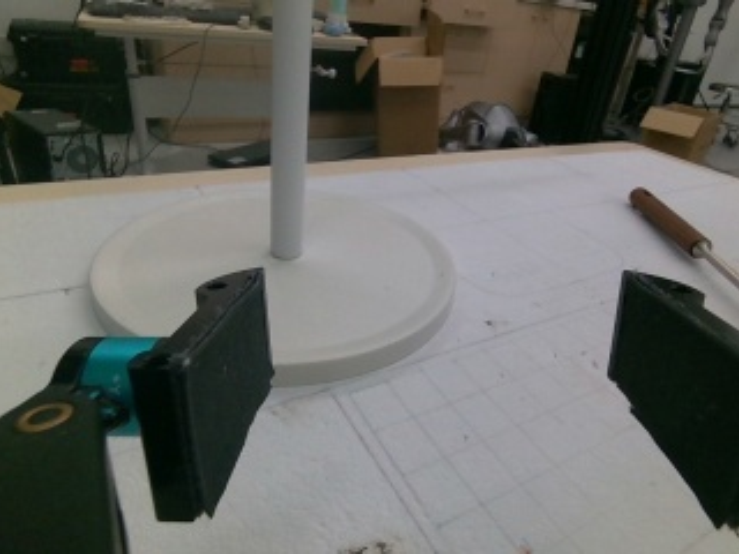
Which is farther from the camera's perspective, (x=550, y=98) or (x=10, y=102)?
(x=550, y=98)

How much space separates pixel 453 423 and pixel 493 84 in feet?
10.559

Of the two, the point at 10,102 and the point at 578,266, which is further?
the point at 10,102

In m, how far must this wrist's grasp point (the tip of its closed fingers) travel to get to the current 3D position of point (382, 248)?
0.219

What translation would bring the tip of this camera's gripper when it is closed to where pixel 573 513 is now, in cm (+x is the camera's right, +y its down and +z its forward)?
(6.1, 8.0, 6.9)

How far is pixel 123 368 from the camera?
3.12 inches

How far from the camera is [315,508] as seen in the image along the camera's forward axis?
6.96 inches

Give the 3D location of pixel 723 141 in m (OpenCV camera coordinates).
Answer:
(2.754, -1.050, 3.737)

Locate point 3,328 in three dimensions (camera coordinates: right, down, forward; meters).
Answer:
(-0.175, 0.025, 0.247)

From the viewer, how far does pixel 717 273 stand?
36.5cm

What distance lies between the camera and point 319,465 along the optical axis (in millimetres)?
193

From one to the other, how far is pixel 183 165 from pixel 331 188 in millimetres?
2034

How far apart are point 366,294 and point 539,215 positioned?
0.218m

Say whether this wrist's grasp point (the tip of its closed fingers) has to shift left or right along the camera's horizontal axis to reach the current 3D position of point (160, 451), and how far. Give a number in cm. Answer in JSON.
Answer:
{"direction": "left", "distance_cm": 4.4}

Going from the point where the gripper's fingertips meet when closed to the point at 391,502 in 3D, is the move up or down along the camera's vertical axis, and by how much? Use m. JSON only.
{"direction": "down", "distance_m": 0.074}

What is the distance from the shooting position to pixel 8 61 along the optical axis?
8.119 ft

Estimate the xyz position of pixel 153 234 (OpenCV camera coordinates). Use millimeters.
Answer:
(-135, -27, 321)

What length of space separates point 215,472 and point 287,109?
0.716 ft

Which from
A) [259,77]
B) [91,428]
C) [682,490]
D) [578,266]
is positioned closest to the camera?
[91,428]

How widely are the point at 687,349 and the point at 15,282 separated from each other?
0.316 meters

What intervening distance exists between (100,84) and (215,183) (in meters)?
2.449

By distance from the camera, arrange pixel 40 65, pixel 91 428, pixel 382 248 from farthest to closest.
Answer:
pixel 40 65, pixel 382 248, pixel 91 428

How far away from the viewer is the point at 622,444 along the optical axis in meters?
0.213

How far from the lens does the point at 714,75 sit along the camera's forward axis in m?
4.118

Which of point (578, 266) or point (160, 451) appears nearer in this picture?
point (160, 451)

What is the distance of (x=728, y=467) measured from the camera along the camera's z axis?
0.225ft

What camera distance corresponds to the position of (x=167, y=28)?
1.363 metres
